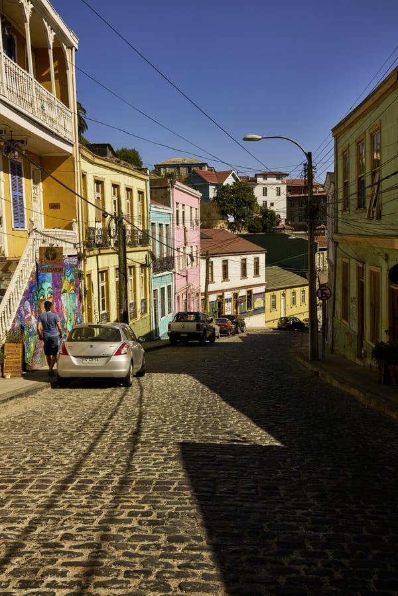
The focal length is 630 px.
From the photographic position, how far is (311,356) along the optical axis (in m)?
20.8

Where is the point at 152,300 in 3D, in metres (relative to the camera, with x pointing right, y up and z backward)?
(-2.57, -0.13, -35.12)

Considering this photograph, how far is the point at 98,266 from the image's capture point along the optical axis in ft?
81.4

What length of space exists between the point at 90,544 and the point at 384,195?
1327 centimetres

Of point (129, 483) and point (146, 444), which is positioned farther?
point (146, 444)

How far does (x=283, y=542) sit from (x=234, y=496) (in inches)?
47.5

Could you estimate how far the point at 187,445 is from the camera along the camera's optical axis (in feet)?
26.6

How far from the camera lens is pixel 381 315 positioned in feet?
54.4

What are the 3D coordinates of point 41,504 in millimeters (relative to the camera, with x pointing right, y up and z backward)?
(-1425, -1875, -5707)

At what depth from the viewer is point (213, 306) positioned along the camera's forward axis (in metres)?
53.6

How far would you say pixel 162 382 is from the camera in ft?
49.5

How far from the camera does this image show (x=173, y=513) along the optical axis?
18.0 ft

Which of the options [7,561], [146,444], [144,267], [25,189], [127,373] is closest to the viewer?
[7,561]

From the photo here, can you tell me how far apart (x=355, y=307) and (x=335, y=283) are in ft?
13.7

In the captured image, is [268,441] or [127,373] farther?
[127,373]

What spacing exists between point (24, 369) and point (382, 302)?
9.20m

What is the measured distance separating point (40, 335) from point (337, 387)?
278 inches

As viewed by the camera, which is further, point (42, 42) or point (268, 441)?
point (42, 42)

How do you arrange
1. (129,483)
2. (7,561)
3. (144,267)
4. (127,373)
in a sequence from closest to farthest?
(7,561) → (129,483) → (127,373) → (144,267)

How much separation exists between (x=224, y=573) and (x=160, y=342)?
29047 millimetres

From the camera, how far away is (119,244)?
24.0 m

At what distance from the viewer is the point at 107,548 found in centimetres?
469

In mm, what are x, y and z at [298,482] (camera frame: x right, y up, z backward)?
(1034, -1926, -6578)
